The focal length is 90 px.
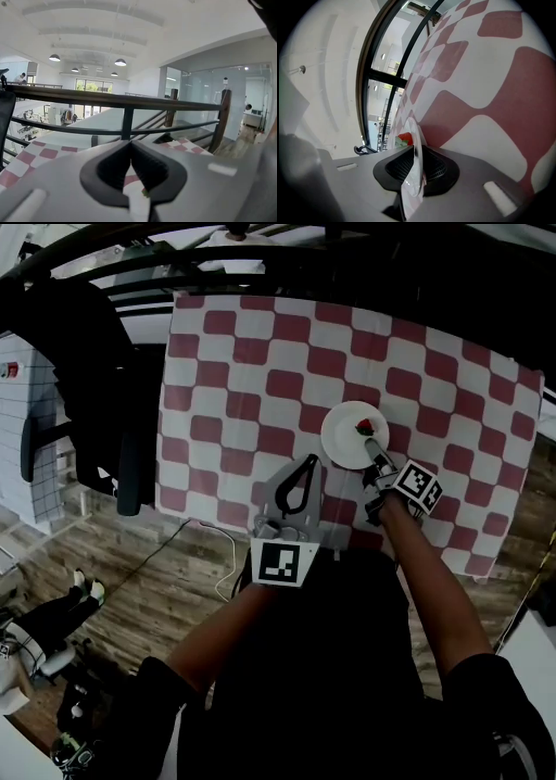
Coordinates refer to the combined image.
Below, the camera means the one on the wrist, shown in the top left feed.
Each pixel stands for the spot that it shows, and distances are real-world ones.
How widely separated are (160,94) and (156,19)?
2827 mm

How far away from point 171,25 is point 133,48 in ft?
7.79

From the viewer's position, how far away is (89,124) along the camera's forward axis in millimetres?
1687

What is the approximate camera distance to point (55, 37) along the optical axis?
6.679 feet

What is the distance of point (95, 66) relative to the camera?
4.51 meters

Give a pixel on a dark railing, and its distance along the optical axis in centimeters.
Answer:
(113, 101), 46.7 centimeters

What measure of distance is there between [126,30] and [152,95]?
2.96 metres

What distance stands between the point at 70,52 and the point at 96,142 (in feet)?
17.26

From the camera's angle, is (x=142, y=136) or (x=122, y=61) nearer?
(x=142, y=136)

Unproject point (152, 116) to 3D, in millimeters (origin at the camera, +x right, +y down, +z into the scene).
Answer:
(379, 137, 2403)

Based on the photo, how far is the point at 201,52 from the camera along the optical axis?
170.7 cm

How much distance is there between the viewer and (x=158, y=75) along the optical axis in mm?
3294

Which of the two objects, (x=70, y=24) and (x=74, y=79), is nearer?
(x=70, y=24)

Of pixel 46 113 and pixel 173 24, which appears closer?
pixel 173 24

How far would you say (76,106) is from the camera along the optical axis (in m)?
4.90

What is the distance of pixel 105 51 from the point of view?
12.550 feet

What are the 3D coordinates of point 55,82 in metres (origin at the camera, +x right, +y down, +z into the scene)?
(-4.775, -1.519, 3.570)

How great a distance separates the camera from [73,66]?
4141 millimetres
